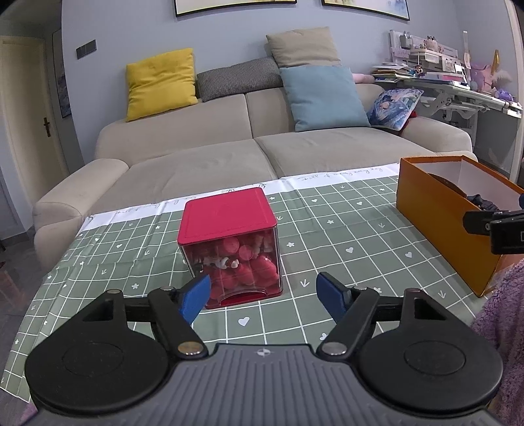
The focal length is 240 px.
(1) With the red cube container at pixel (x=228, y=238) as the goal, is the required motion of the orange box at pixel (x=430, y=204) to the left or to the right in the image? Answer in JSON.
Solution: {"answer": "left"}
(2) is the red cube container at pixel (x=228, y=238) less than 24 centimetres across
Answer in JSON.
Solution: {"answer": true}
